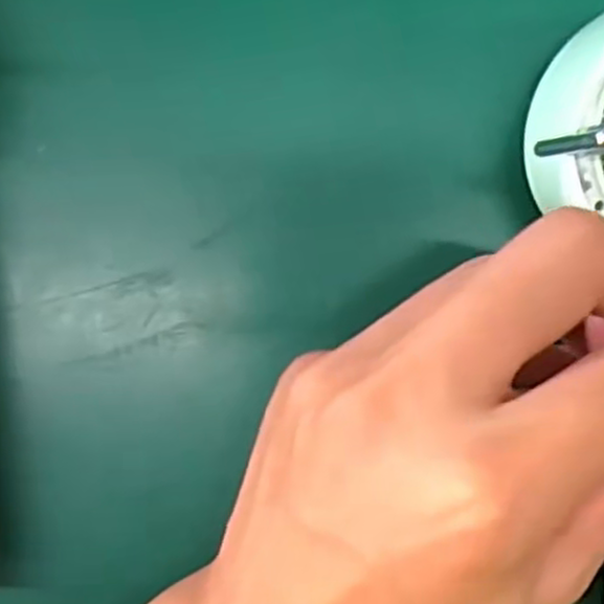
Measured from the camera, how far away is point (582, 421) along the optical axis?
0.443 feet

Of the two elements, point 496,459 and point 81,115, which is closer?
point 496,459

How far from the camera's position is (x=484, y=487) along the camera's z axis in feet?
0.418

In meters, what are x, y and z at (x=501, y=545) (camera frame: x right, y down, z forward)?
(0.034, 0.042, 0.128)

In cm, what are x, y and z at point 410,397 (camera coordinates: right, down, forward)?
(2.0, 1.8, 14.1)

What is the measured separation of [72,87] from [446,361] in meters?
0.148

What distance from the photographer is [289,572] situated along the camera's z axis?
159 mm

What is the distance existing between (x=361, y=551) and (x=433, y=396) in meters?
0.033

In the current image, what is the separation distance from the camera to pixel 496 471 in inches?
5.08

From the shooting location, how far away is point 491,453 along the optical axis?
13.1 cm

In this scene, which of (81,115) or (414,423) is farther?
(81,115)

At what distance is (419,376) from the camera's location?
14.2 cm

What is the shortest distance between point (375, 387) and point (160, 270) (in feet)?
0.309

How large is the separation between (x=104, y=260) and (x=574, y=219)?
0.125m

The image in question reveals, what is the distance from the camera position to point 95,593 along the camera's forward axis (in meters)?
0.212

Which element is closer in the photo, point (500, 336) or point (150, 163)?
point (500, 336)

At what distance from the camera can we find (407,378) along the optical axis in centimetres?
14.2

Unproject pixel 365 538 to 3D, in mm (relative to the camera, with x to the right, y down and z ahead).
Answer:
(12, 45, 142)

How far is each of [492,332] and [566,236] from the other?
0.86 inches

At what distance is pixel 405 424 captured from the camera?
13.9 centimetres

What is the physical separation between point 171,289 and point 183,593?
0.276ft
